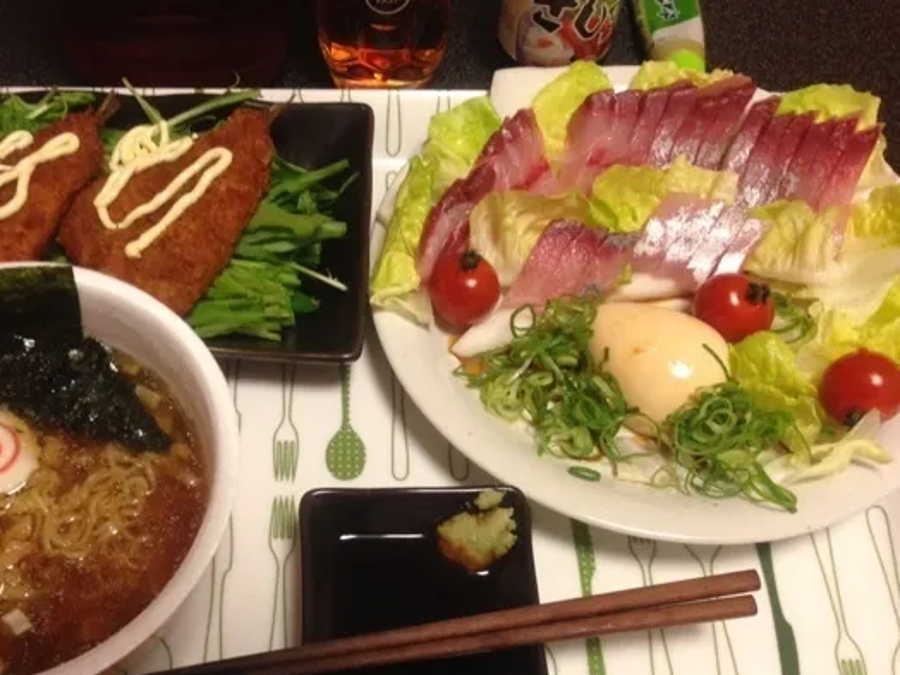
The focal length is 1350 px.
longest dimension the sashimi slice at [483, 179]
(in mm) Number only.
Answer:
71
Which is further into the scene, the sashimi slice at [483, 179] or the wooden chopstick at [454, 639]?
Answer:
sashimi slice
